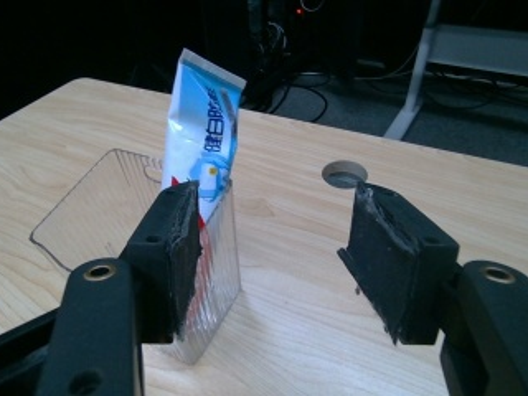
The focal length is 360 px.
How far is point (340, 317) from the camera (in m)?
0.28
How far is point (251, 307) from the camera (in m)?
0.29
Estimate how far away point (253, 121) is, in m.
0.50
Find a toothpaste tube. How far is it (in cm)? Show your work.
Position in the image: (207, 89)
Opposite edges: (168, 132), (236, 141)
Apparent size = sqrt((236 - 168)^2 + (141 - 132)^2) = 69 px
Physical size: about 4.2 cm
Depth = focal length * physical size / apparent size = 360 * 4.2 / 69 = 21.9 cm
